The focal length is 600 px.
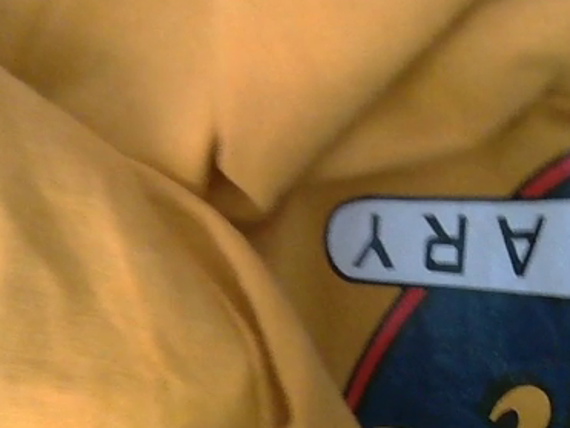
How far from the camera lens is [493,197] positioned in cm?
11.7

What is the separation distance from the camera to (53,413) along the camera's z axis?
9.3cm

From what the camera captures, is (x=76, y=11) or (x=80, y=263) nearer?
(x=80, y=263)

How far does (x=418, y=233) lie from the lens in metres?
0.123

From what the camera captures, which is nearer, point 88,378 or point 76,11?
point 88,378

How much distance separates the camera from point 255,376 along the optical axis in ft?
0.321

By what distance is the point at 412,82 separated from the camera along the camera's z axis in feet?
0.330

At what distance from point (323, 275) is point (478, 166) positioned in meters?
0.039

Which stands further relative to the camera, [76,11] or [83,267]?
[76,11]

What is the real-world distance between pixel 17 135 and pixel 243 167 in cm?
3.6

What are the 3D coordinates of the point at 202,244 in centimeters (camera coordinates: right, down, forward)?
(-1.4, 0.5, 10.4)

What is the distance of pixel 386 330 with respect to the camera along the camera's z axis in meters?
0.124

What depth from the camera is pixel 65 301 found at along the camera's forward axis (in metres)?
0.093

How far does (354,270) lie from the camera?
12.8 cm

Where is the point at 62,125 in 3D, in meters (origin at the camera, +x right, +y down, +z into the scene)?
(-0.038, -0.015, 0.101)

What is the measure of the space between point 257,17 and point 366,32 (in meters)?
0.017

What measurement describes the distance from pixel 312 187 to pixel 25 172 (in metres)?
0.057
